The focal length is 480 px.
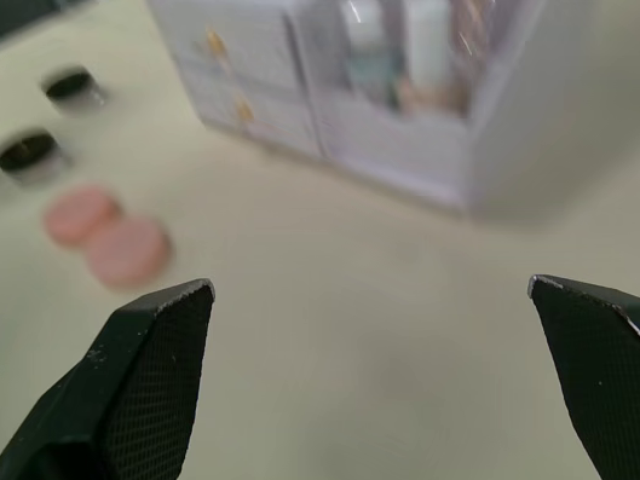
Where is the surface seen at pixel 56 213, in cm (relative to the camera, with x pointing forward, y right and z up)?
(36.0, -19.7, 2.0)

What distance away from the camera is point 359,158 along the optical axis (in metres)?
0.325

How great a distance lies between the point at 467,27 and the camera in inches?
10.48

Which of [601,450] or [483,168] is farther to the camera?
[483,168]

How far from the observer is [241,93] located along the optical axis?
14.25 inches

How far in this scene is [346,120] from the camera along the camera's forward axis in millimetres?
314

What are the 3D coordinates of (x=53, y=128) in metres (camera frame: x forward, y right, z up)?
(0.472, -0.260, 0.109)

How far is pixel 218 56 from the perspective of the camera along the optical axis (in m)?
0.350

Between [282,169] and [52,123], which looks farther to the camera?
[52,123]

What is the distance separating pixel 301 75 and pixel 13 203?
26.5cm

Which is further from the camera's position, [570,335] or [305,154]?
[305,154]

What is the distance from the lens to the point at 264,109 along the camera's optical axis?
356 millimetres

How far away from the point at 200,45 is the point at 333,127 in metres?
0.122

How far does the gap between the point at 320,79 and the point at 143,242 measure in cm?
15.9

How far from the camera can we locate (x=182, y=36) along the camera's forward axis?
0.366 metres

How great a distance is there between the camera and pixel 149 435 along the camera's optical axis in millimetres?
67

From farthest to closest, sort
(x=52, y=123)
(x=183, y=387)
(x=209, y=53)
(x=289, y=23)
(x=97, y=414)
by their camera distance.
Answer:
(x=52, y=123)
(x=209, y=53)
(x=289, y=23)
(x=183, y=387)
(x=97, y=414)

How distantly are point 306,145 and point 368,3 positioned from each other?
11.2cm

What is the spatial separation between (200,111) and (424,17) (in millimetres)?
239

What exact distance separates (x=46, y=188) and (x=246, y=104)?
184 mm

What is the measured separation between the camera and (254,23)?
0.299 metres

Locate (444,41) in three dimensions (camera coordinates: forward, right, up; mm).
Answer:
(252, 66, 105)

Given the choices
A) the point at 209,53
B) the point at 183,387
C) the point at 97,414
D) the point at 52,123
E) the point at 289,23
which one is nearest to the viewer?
the point at 97,414
